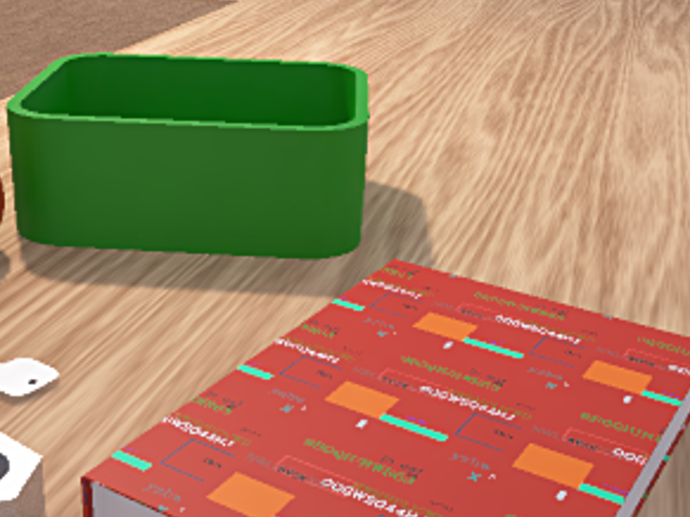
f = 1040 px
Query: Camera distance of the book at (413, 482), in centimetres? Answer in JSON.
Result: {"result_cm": 32.1}
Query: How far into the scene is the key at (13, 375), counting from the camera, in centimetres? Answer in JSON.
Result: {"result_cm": 40.6}
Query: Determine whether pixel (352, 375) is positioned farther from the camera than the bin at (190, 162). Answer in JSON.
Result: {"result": false}
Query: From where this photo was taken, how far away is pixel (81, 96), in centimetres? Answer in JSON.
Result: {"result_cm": 64.0}
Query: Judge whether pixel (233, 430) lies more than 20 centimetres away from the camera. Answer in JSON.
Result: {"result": true}
